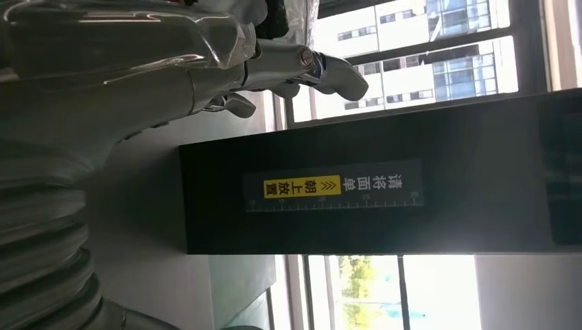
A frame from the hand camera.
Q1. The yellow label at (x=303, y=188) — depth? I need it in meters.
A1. 0.329 meters

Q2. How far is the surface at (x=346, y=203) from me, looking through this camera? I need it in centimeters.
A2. 31.4 centimeters

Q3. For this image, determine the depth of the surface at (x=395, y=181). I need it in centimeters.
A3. 29.8 centimeters

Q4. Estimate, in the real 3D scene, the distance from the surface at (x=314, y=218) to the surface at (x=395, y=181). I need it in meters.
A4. 0.094 meters

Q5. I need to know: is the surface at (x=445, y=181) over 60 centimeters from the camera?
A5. no

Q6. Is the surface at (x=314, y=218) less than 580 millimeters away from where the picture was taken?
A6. yes

